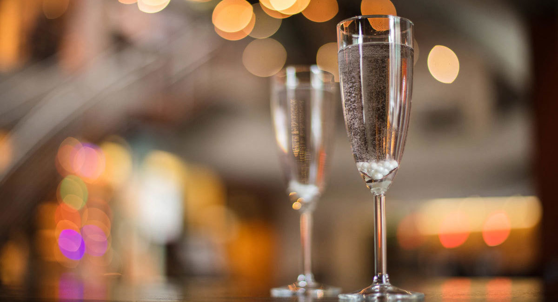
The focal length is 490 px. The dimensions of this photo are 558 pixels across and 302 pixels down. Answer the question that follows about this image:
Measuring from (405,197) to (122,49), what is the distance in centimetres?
342

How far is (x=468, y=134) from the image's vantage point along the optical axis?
4.94m

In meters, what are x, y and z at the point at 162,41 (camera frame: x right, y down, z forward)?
(-0.97, -0.91, 4.05)

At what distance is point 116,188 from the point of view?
16.1 ft

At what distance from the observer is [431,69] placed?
531 cm

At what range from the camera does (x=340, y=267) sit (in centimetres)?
586

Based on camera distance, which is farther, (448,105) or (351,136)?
(448,105)

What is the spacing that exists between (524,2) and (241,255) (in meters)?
4.40

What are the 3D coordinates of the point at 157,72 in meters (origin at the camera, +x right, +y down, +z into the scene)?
(-0.98, -0.63, 3.91)

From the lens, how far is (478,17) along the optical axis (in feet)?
11.5

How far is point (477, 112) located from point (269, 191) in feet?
8.35

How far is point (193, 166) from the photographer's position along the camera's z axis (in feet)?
19.2

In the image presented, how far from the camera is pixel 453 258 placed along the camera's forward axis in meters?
4.81

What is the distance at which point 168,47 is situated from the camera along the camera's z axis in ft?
13.5

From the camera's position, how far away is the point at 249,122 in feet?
18.8

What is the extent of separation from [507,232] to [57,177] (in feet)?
12.9

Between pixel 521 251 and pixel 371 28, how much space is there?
4521 millimetres

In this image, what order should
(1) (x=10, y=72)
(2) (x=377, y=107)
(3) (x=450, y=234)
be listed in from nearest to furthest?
(2) (x=377, y=107), (1) (x=10, y=72), (3) (x=450, y=234)

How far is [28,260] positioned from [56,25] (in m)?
1.76

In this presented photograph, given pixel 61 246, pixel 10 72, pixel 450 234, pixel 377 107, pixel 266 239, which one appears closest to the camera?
pixel 377 107

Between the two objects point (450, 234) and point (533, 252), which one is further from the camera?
point (450, 234)

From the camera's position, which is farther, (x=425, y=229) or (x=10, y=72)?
(x=425, y=229)

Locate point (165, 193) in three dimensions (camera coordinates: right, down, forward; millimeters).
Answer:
(-1360, 511, 5848)
